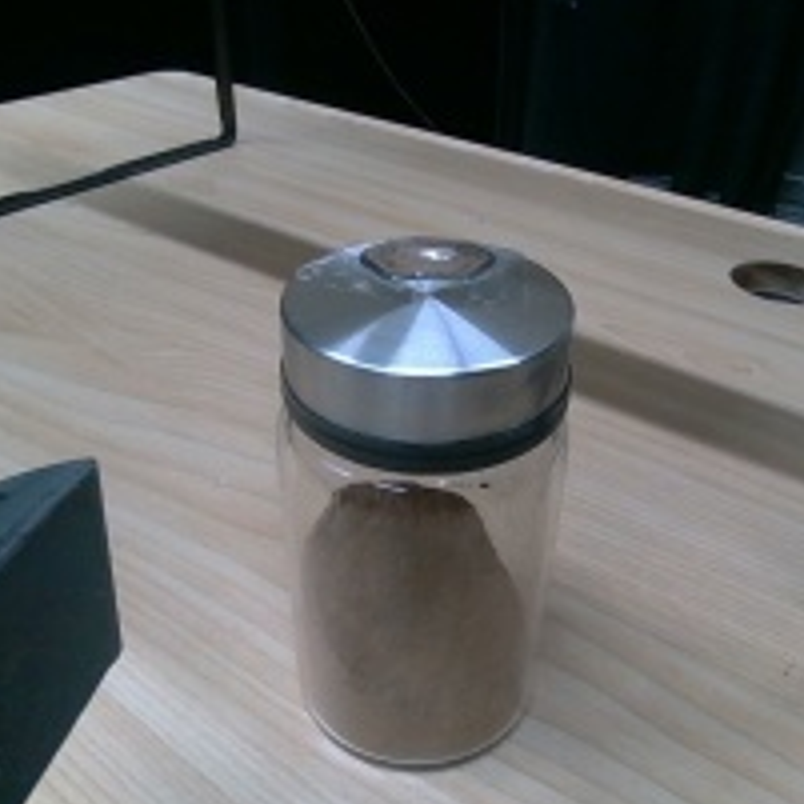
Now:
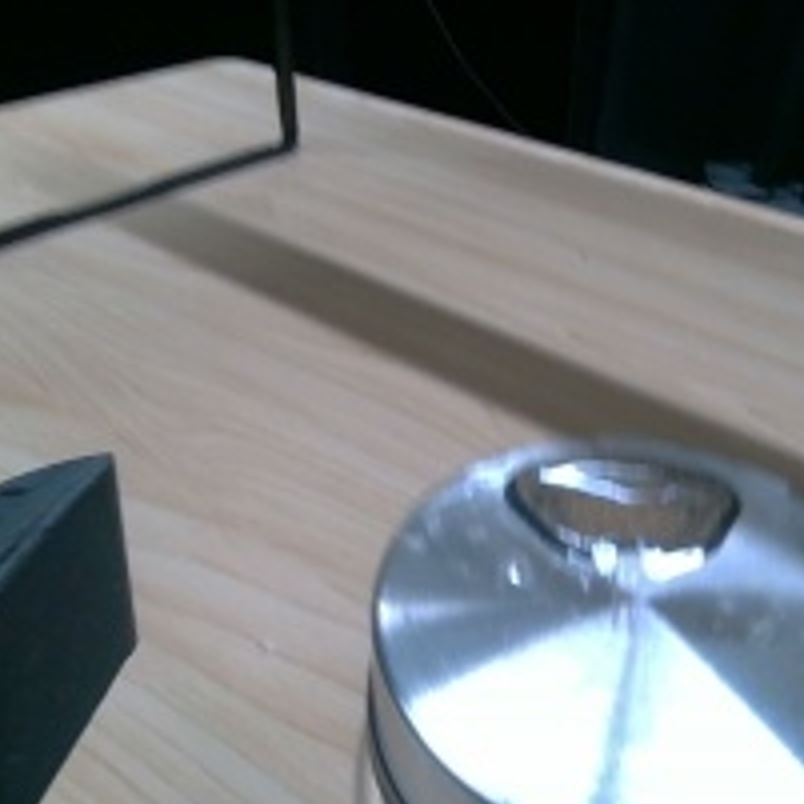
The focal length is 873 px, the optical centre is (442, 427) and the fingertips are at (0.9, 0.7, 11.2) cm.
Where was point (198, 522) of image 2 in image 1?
[163, 406]
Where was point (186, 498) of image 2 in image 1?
[152, 391]
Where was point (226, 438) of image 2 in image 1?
[183, 351]
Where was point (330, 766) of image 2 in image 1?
[268, 549]
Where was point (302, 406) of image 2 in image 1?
[244, 328]
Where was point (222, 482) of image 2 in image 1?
[180, 380]
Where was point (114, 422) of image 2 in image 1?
[90, 342]
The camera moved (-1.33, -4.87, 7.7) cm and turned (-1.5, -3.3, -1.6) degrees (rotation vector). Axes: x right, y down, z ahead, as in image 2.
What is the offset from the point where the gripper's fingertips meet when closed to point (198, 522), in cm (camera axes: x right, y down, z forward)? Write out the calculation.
Match in image 1: (163, 406)
Lens distortion: small
Corrected for the turn = (163, 406) rotated by (1.5, 3.3, 1.6) degrees = (218, 377)
Disparity in y = 377 - 522 = -145 px
Pixels from centre = 377 - 427 = -50 px
Depth = (focal length * move down - pixels from centre * move ahead) / disparity = (873 * (-4.87) - (-50) * 7.7) / (-145) = (-4251.51 - (-385)) / (-145) = -3866.51 / (-145) = 26.7 cm
Right of the camera = (x - centre x) * depth / focal length = (198 - 442) * 26.7 / 873 = -7.5 cm
Down from the camera = (y - centre y) * depth / focal length = (522 - 427) * 26.7 / 873 = 2.9 cm
Offset = (right, down, depth) - fingertips = (-7.5, 2.9, 26.7) - (0.9, 0.7, 11.2) = (-8.4, 2.2, 15.5) cm
Between the fingers? no
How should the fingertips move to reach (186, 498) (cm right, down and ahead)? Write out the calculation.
Match in image 1: (152, 391)
Lens distortion: small
Corrected for the turn = (152, 391) rotated by (1.5, 3.3, 1.6) degrees = (208, 362)
Disparity in y = 362 - 498 = -136 px
Pixels from centre = 362 - 427 = -65 px
Depth = (focal length * move down - pixels from centre * move ahead) / disparity = (873 * (-4.87) - (-65) * 7.7) / (-136) = (-4251.51 - (-500.5)) / (-136) = -3751.01 / (-136) = 27.6 cm
Right of the camera = (x - centre x) * depth / focal length = (186 - 442) * 27.6 / 873 = -8.1 cm
Down from the camera = (y - centre y) * depth / focal length = (498 - 427) * 27.6 / 873 = 2.2 cm
Offset = (right, down, depth) - fingertips = (-8.1, 2.2, 27.6) - (0.9, 0.7, 11.2) = (-9.0, 1.5, 16.4) cm
Between the fingers? no
